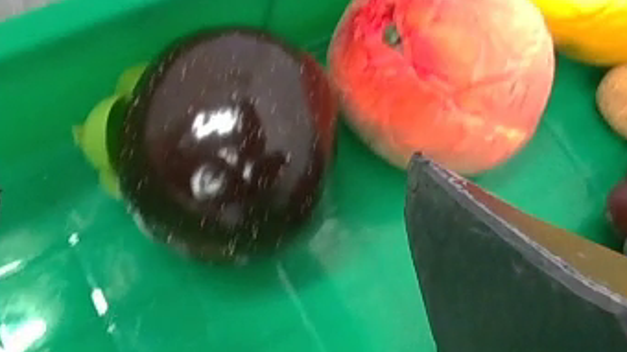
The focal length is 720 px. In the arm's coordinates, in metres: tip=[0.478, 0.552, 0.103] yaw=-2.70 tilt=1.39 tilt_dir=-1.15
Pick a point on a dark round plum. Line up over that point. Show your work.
Dark round plum: pixel (225, 137)
Where the gripper would land: (185, 231)
Offset right in the picture ≈ 0.008 m
Offset up in the picture ≈ 0.019 m
Picture right, in the arm's axes = (cos(yaw), sin(yaw)) = (cos(-2.70), sin(-2.70)) = (-0.904, -0.427)
Picture up, in the arm's axes = (-sin(yaw), cos(yaw)) = (0.427, -0.904)
Move = offset right × picture right + offset up × picture up = 0.008 × (-0.904, -0.427) + 0.019 × (0.427, -0.904) = (0.001, -0.021) m
Goal = tip + move = (0.478, 0.552) + (0.001, -0.021) = (0.479, 0.531) m
Distance to move = √(0.001² + (-0.021)²) = 0.021 m
Lined up before moving (within 0.02 m)? 0.021 ≥ 0.02, so no
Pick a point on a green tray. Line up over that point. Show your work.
Green tray: pixel (91, 312)
Where the gripper would land: (185, 231)
Offset right in the picture ≈ -0.023 m
Offset up in the picture ≈ -0.009 m
Picture right, in the arm's axes = (cos(yaw), sin(yaw)) = (cos(-2.70), sin(-2.70)) = (-0.904, -0.427)
Picture up, in the arm's axes = (-sin(yaw), cos(yaw)) = (0.427, -0.904)
Move = offset right × picture right + offset up × picture up = -0.023 × (-0.904, -0.427) + (-0.009) × (0.427, -0.904) = (0.017, 0.018) m
Goal = tip + move = (0.478, 0.552) + (0.017, 0.018) = (0.495, 0.570) m
Distance to move = √(0.017² + 0.018²) = 0.025 m
Lined up before moving (within 0.02 m)? 0.025 ≥ 0.02, so no
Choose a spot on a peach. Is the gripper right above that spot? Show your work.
Peach: pixel (439, 58)
Where the gripper would land: (185, 231)
Offset right in the picture ≈ 0.066 m
Offset up in the picture ≈ 0.045 m
Picture right, in the arm's axes = (cos(yaw), sin(yaw)) = (cos(-2.70), sin(-2.70)) = (-0.904, -0.427)
Picture up, in the arm's axes = (-sin(yaw), cos(yaw)) = (0.427, -0.904)
Move = offset right × picture right + offset up × picture up = 0.066 × (-0.904, -0.427) + 0.045 × (0.427, -0.904) = (-0.040, -0.069) m
Goal = tip + move = (0.478, 0.552) + (-0.040, -0.069) = (0.438, 0.483) m
Distance to move = √((-0.040)² + (-0.069)²) = 0.080 m
Lined up (within 0.02 m)? 0.080 ≥ 0.02, so no
